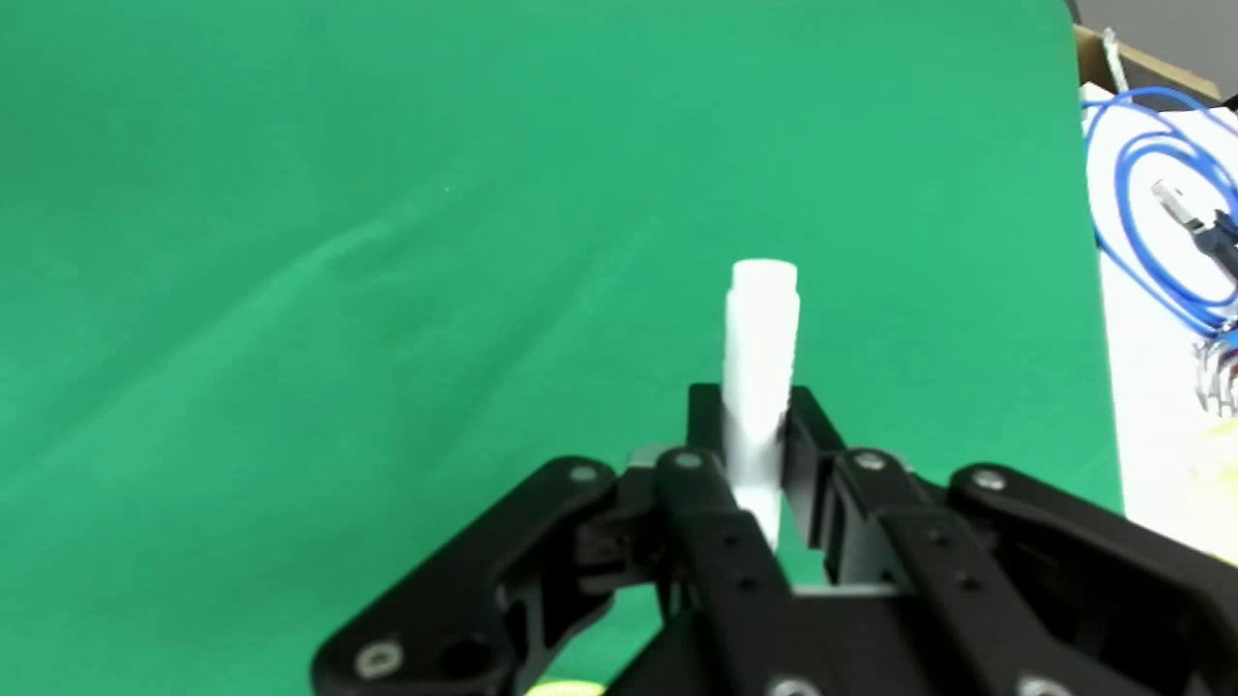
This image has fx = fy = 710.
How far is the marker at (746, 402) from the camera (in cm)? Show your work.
Real span ≈ 1.4 cm
Edges: (722, 400), (787, 406)
Apparent span = √((787 - 722)² + (406 - 400)²) = 65 px
Distance from the camera = focal length · real span / apparent span = 710 · 1.4 / 65 = 15.3 cm
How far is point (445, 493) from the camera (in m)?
0.314
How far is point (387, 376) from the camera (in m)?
0.323
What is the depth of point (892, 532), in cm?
10.2
